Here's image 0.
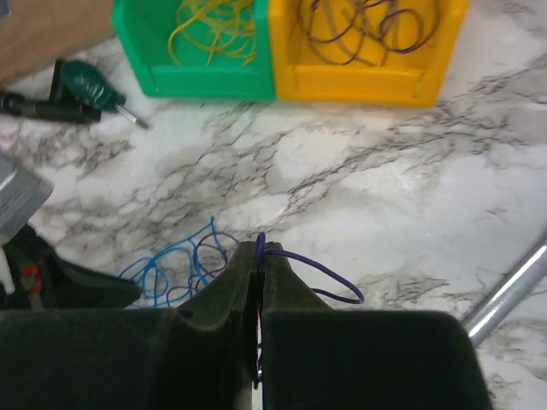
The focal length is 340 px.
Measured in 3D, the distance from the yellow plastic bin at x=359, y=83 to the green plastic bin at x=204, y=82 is 122 mm.
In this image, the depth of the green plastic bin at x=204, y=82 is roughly 271 mm.
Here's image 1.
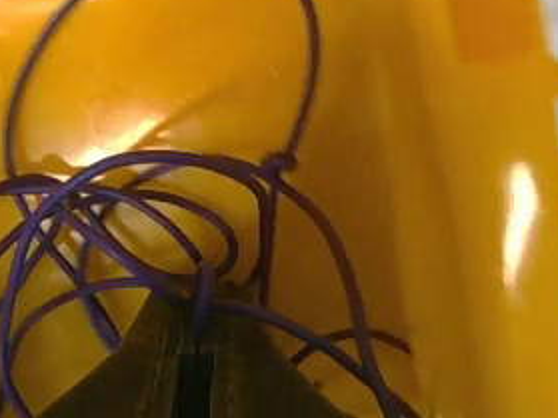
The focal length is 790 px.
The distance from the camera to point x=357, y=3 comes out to 135 mm.
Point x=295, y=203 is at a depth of 145 mm.
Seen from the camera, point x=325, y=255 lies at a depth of 147 mm.
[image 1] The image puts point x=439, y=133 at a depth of 70 mm.
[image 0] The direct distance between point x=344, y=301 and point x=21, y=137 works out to 376 mm.
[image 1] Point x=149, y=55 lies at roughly 140 mm from the camera.
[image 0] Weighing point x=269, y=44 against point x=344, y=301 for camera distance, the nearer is point x=269, y=44.
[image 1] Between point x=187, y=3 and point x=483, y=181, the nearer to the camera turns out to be point x=483, y=181.
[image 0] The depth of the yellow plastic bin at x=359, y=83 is 247 mm.
